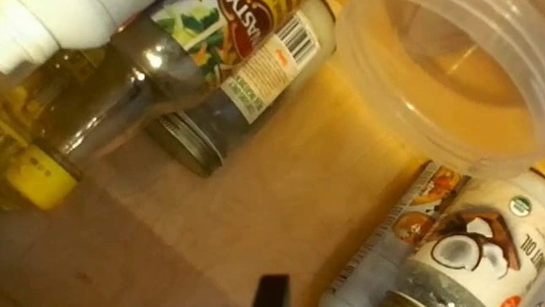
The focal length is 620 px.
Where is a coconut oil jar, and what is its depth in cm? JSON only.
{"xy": [476, 264], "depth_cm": 38.3}
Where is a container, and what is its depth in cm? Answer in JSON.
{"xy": [476, 16], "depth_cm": 22.6}
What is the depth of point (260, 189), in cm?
47.4
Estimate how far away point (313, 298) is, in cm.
48.6
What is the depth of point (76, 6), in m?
0.253
